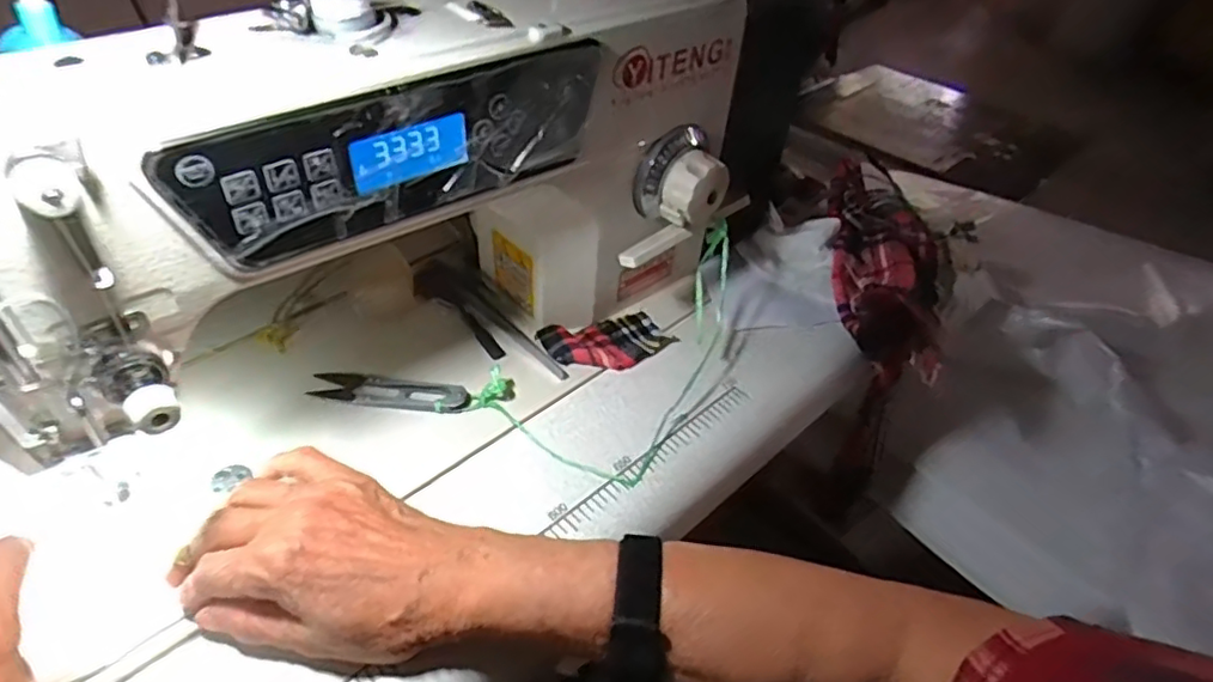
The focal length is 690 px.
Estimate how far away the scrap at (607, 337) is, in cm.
48.1
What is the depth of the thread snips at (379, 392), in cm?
43.7
